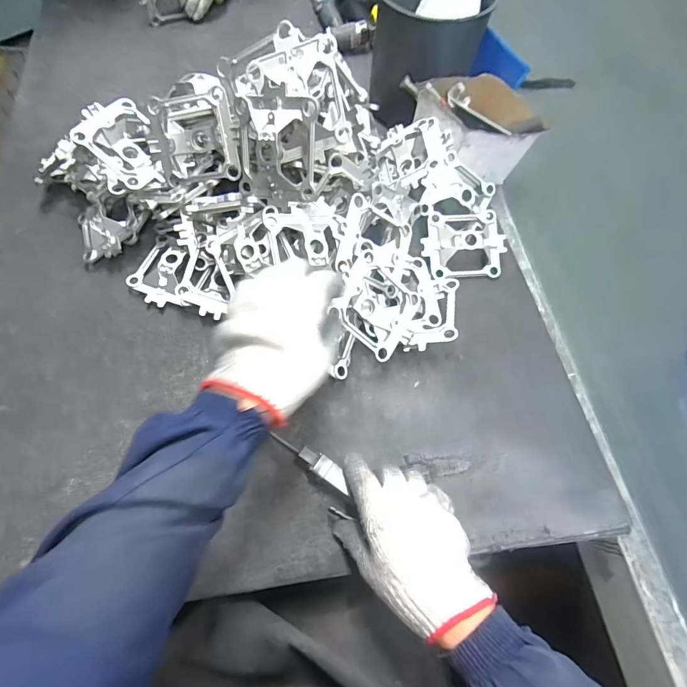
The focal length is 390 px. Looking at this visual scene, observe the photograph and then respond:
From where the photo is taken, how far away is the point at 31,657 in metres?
0.145

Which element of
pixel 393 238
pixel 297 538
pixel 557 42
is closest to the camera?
pixel 297 538

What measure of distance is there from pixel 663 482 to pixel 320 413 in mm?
410

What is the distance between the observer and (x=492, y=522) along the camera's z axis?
43.4 cm

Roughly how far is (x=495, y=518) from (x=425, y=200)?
0.430 meters

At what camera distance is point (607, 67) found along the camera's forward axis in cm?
78.7

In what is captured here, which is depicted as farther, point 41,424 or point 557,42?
point 557,42

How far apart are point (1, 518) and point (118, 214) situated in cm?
42.4

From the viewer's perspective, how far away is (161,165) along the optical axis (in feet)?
1.631

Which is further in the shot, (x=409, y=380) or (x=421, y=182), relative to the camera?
(x=421, y=182)

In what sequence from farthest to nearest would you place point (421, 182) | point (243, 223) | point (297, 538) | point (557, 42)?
1. point (557, 42)
2. point (421, 182)
3. point (243, 223)
4. point (297, 538)

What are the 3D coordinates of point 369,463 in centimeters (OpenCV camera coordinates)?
(2.8, 14.1, 44.4)

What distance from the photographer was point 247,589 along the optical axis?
367mm

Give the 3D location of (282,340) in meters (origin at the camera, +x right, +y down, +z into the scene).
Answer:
(-0.050, -0.001, 0.307)

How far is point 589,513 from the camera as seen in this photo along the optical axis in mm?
442

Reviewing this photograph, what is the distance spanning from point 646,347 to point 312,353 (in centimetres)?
50.6

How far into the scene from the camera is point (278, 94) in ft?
1.371

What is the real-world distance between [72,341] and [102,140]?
258 millimetres

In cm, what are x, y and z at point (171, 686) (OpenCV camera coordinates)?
(-17.3, 34.5, 35.1)

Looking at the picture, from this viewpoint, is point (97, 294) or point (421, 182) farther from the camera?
point (421, 182)

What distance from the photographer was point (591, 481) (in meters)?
0.462

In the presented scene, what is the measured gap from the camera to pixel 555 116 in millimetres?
780

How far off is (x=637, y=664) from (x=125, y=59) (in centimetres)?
115.7
